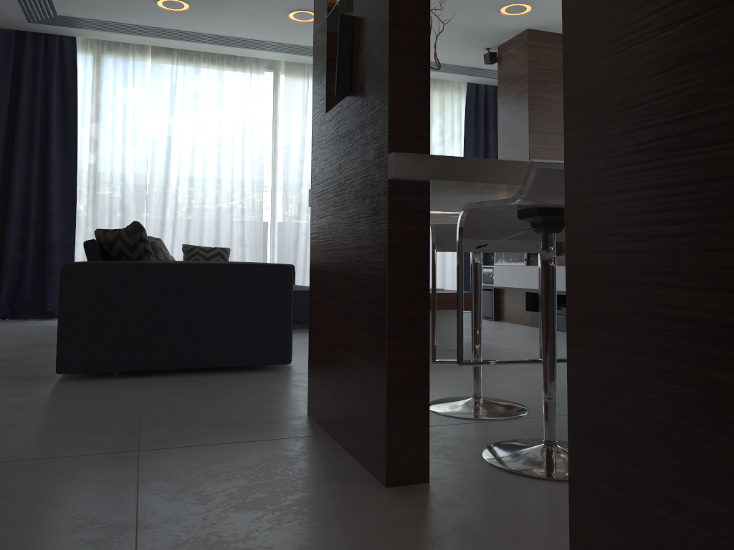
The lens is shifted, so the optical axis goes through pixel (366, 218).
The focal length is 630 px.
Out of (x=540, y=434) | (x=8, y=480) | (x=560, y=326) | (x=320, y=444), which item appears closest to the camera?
(x=8, y=480)

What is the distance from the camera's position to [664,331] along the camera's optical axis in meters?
0.68

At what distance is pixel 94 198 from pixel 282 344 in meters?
3.60

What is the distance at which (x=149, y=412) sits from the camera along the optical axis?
2128 mm

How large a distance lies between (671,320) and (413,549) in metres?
0.70

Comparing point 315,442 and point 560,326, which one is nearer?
point 315,442

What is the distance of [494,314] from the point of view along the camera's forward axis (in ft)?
18.8

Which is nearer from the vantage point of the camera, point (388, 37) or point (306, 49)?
point (388, 37)

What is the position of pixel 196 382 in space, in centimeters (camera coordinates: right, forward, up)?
(-71, 266, -69)

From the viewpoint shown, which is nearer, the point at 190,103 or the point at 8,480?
the point at 8,480

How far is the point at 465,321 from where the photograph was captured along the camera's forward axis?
18.8ft

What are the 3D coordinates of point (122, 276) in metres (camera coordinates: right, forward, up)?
(-1.07, 2.76, -0.25)

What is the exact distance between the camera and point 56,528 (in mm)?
1190

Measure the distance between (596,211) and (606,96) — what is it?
0.47ft

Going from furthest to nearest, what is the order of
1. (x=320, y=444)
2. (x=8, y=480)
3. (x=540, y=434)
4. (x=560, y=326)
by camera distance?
(x=560, y=326), (x=540, y=434), (x=320, y=444), (x=8, y=480)

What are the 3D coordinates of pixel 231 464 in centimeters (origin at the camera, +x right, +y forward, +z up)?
(-34, 158, -61)

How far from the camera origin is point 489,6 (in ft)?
16.4

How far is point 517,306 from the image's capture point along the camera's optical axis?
547 cm

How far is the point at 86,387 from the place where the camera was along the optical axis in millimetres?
2545

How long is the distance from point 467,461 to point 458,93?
5883 mm

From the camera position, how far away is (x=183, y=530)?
1.19 m

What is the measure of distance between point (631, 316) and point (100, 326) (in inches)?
97.7

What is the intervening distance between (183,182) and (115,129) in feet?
2.58
